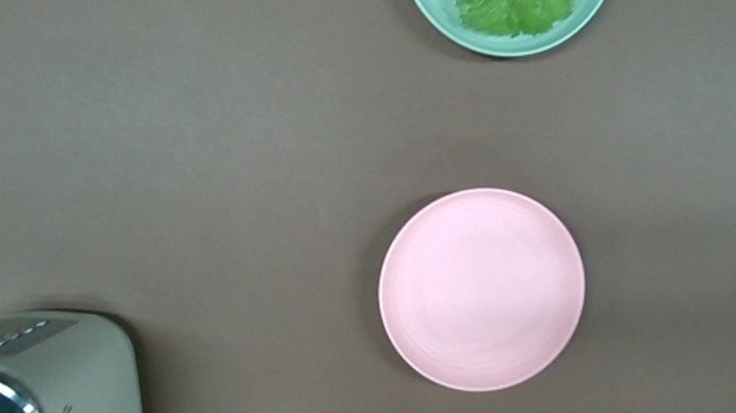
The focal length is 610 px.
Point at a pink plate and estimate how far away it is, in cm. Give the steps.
Location: (482, 277)
Opposite edges: (380, 290), (583, 290)
Apparent size = 583 - 380 = 203 px
Real size: about 19.9 cm
Distance from the camera = focal length * real size / apparent size = 610 * 19.9 / 203 = 59.8 cm
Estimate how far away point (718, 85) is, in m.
0.588
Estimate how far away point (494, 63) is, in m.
0.569
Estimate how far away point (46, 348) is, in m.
0.475
